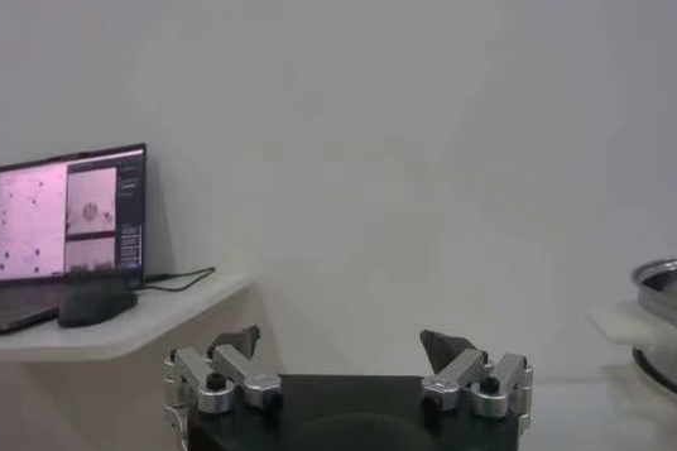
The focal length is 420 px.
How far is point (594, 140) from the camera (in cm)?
59.4
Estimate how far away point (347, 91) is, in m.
0.679
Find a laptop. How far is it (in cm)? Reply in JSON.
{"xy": [66, 222], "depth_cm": 78.3}
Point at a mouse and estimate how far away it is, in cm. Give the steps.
Position in the image: (89, 307)
Opposite edges: (58, 313), (136, 300)
Apparent size = sqrt((136 - 58)^2 + (313 - 300)^2) = 79 px
Real size ≈ 9.4 cm
Depth = focal length * real size / apparent size = 420 * 9.4 / 79 = 50.0 cm
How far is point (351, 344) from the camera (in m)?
0.705
